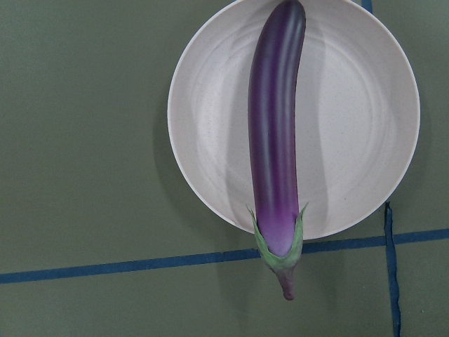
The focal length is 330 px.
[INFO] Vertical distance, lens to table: 0.326m
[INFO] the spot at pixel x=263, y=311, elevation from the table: 0.000m
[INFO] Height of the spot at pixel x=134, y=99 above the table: 0.000m
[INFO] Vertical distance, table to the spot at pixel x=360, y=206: 0.022m
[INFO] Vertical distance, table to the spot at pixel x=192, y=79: 0.018m
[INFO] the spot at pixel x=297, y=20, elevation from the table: 0.030m
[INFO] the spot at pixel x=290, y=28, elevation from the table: 0.033m
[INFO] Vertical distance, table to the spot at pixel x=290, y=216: 0.055m
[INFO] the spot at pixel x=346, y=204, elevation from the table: 0.015m
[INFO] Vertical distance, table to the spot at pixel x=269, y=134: 0.044m
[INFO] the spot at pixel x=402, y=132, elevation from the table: 0.019m
